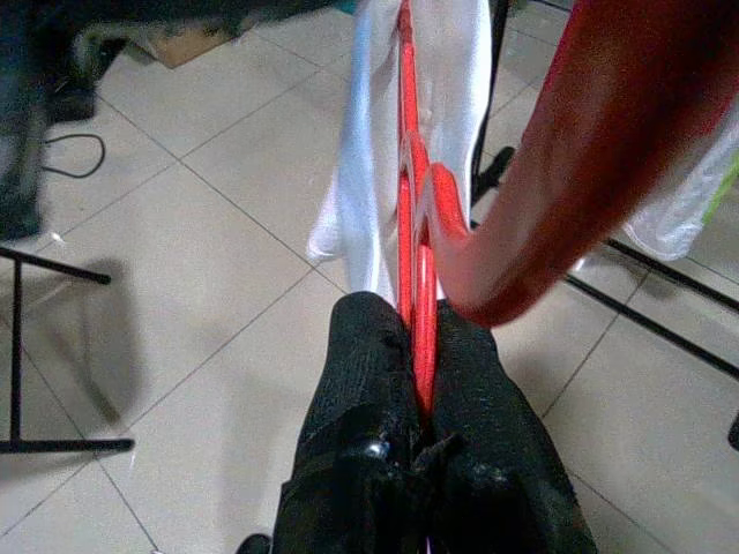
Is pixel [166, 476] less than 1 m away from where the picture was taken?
yes

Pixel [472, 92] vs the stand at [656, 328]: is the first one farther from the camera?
no

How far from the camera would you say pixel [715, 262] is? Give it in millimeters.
953 mm

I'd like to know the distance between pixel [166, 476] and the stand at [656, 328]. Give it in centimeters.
94.2 cm

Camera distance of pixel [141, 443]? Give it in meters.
0.848 m

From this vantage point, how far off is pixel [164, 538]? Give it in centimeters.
76.5 cm

